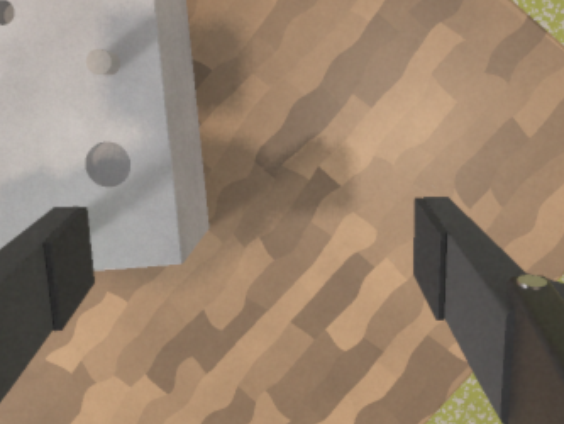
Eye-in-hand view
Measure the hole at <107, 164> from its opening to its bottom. Around 0.9 centimetres.
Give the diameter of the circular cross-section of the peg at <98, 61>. Around 1.0 centimetres.
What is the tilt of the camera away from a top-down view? Around 11°.
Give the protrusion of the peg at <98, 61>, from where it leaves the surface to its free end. Around 1.2 centimetres.
